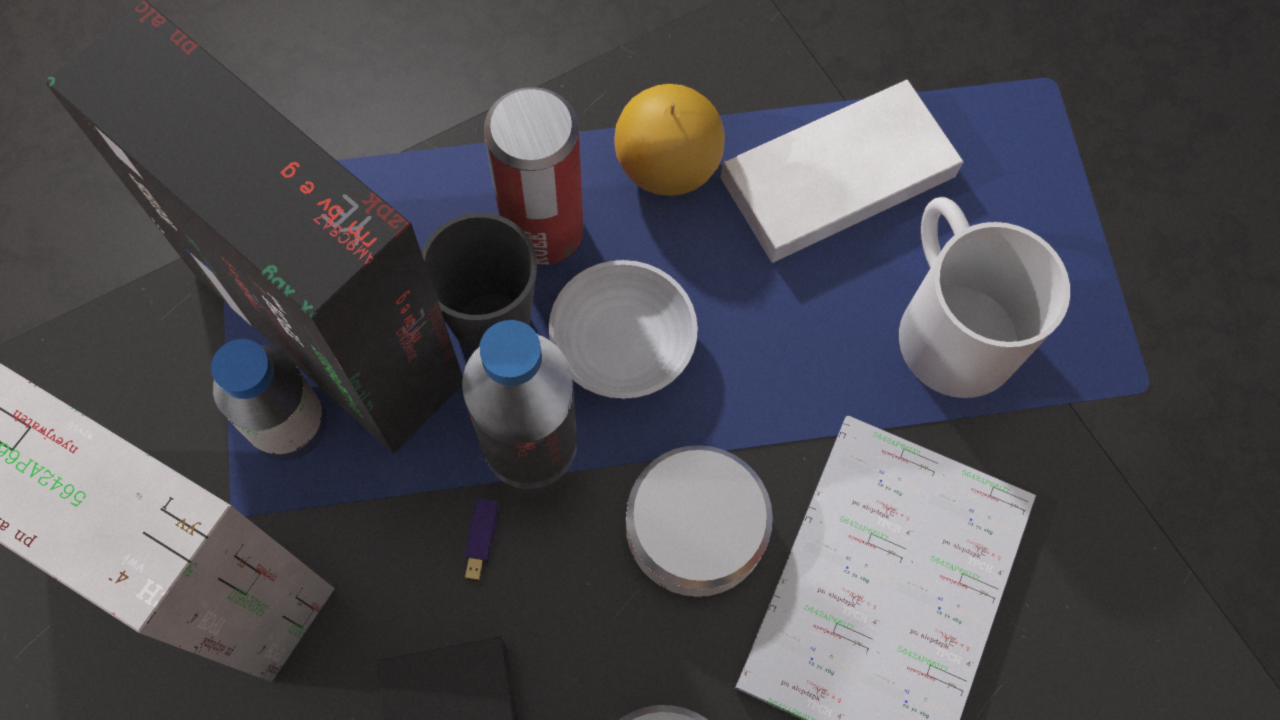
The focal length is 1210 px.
Input: So how far away from us is the plug at (480, 537) in this picture? Answer in m. No need to be exact. Answer in JSON.
Output: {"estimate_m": 0.72}
Input: Is the can at (698, 520) less than 0.4m out from the lens? Answer in JSON.
Output: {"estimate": false}
Input: Report the depth value at the book at (887, 585). Answer in m. No need to be exact. Answer in JSON.
Output: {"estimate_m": 0.71}
Input: Which has the larger depth value, point (1211, 717) or point (199, 198)? Answer in JSON.
Output: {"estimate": "point (1211, 717)"}
Input: If you measured from the camera, would point (260, 626) or point (361, 265) be closer? Answer in JSON.
Output: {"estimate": "point (361, 265)"}
